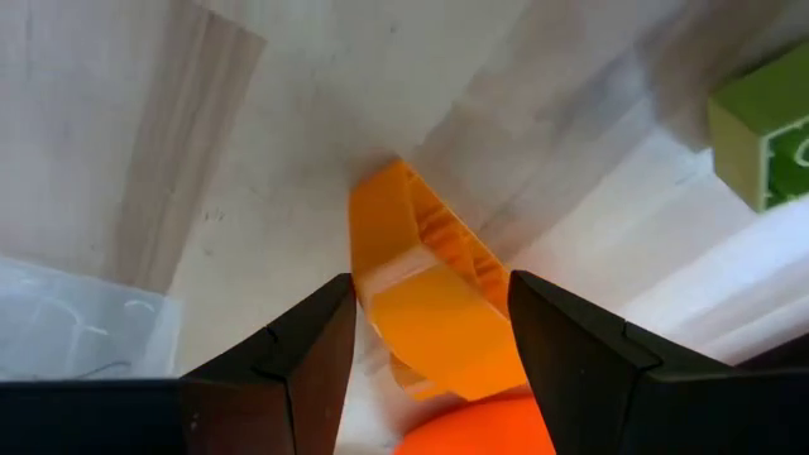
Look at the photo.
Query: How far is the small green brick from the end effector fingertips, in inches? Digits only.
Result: 3.4
